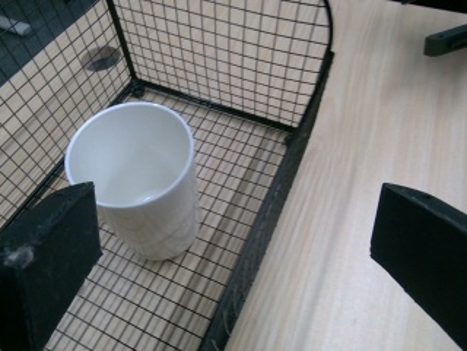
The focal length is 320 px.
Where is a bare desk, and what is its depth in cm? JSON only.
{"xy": [365, 132], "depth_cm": 31.3}
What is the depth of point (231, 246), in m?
0.256
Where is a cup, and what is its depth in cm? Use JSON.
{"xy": [136, 179], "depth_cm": 25.9}
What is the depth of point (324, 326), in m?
0.222
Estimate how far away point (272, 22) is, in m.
0.420
